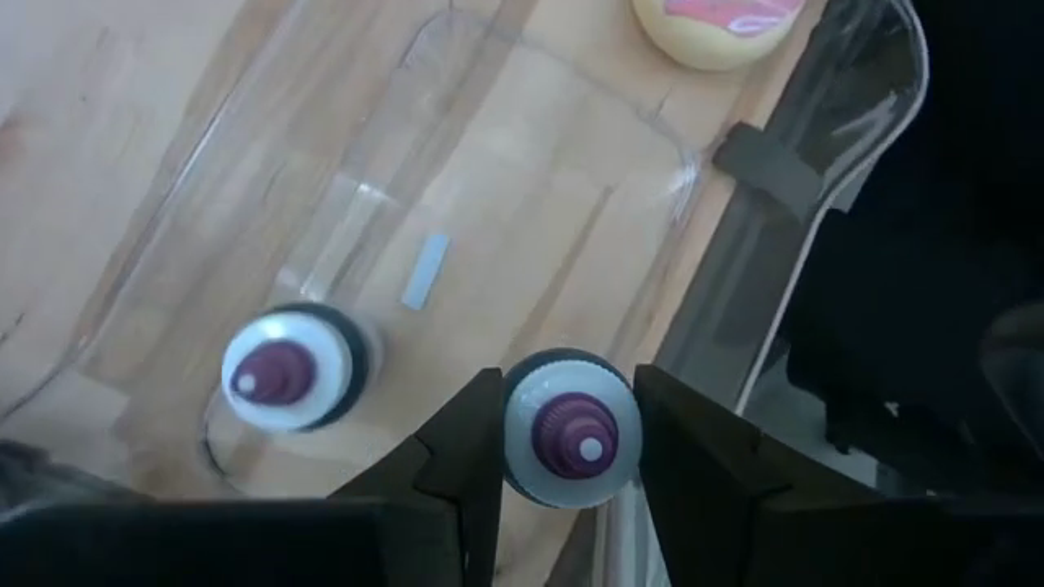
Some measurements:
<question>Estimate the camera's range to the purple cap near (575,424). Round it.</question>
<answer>4 inches</answer>
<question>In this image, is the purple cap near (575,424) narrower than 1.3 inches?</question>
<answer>Yes</answer>
